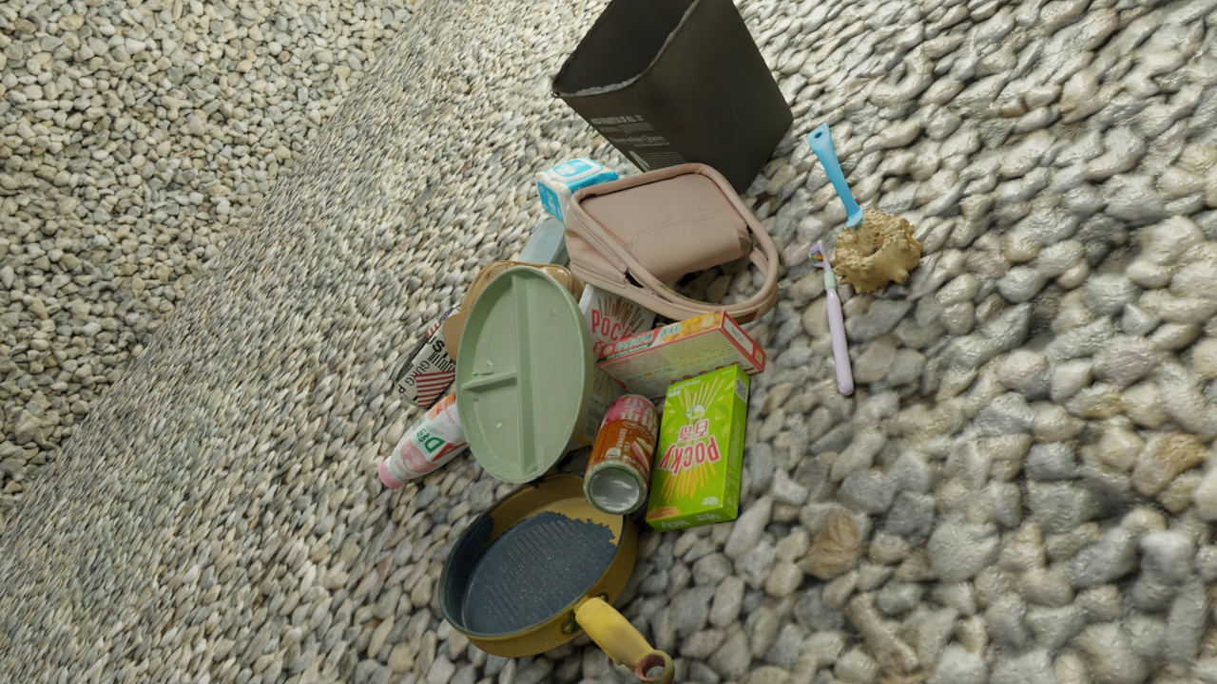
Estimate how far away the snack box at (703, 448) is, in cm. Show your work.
Edges: (705, 374), (691, 527)
Physical size across the line of sight ≈ 14.6 cm
Apparent size = √((705 − 691)² + (527 − 374)²) = 154 px
Focal length ≈ 870 px
Depth = focal length × physical size / apparent size = 870 × 14.6 / 154 = 82.5 cm
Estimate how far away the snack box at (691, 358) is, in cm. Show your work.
Edges: (608, 375), (751, 338)
Physical size across the line of sight ≈ 14.9 cm
Apparent size = √((751 − 608)² + (375 − 338)²) = 148 px
Depth = focal length × physical size / apparent size = 870 × 14.9 / 148 = 87.6 cm
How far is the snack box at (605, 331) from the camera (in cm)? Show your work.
Edges: (645, 308), (605, 406)
Physical size across the line of sight ≈ 11.8 cm
Apparent size = √((645 − 605)² + (406 − 308)²) = 106 px
Depth = focal length × physical size / apparent size = 870 × 11.8 / 106 = 96.8 cm
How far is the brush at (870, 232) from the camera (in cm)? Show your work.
Edges: (808, 134), (918, 265)
Physical size across the line of sight ≈ 17.1 cm
Apparent size = √((918 − 808)² + (265 − 134)²) = 171 px
Depth = focal length × physical size / apparent size = 870 × 17.1 / 171 = 87.0 cm
